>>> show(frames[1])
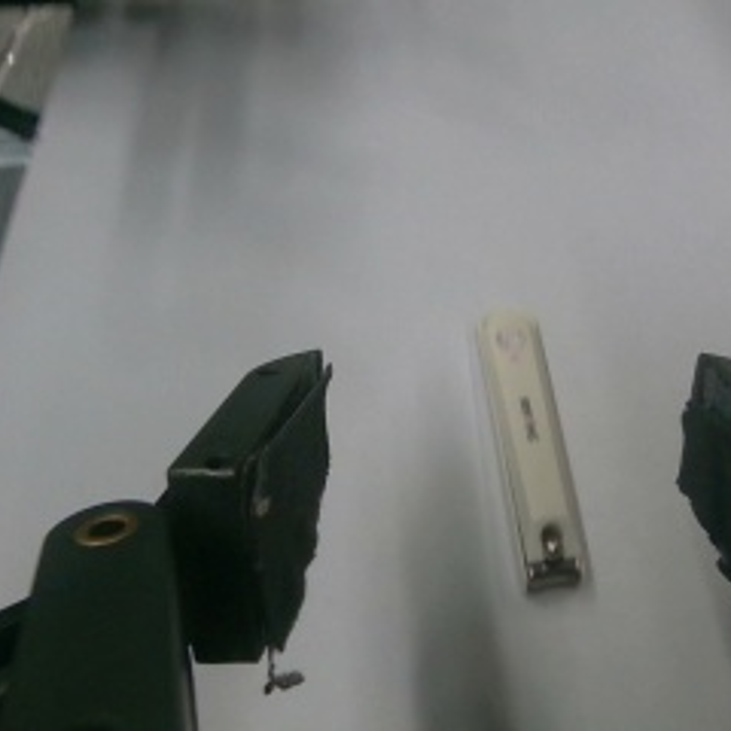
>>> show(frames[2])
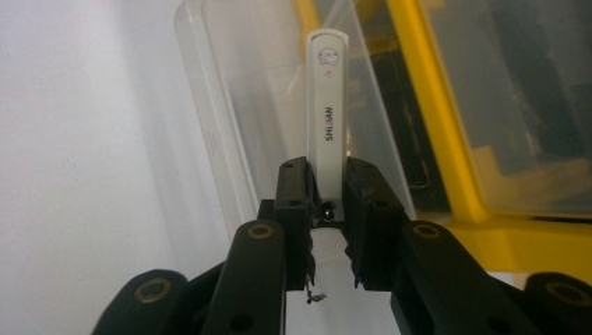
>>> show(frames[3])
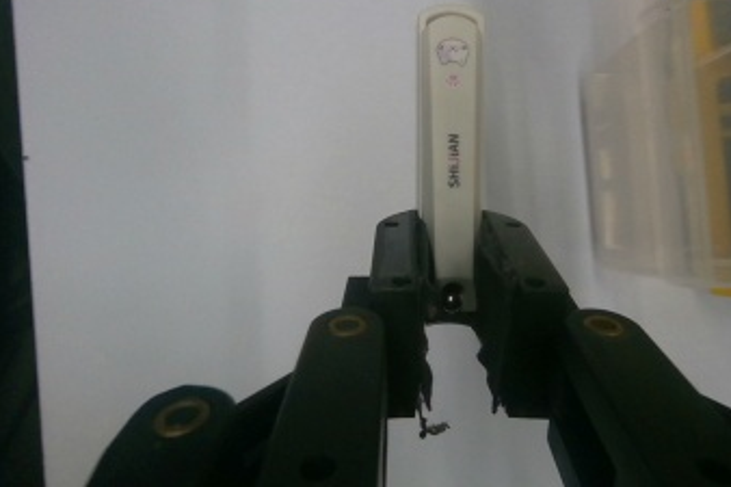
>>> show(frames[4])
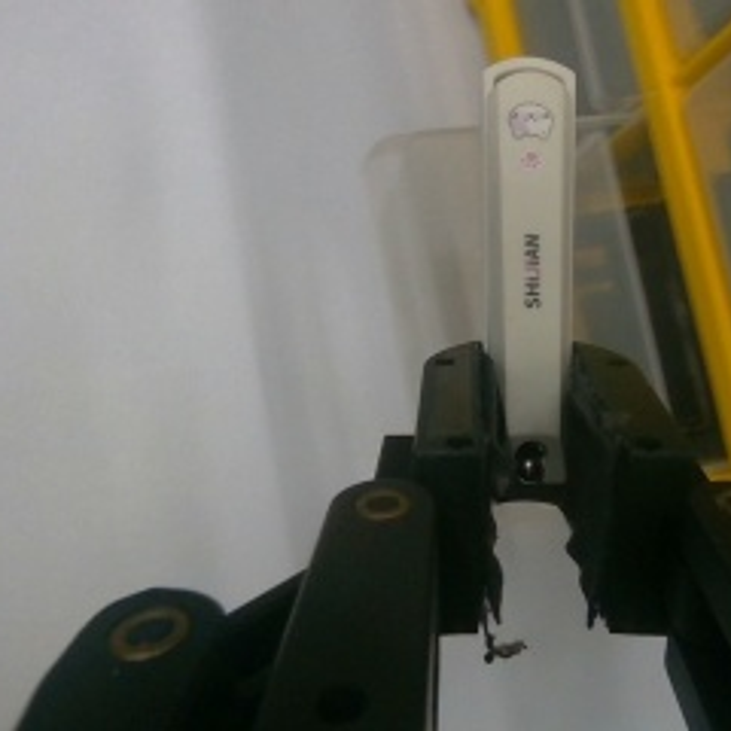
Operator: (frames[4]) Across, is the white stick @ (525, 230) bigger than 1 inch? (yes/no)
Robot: No
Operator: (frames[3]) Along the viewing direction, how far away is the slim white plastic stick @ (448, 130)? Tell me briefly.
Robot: Somewhere near 3.3 inches.
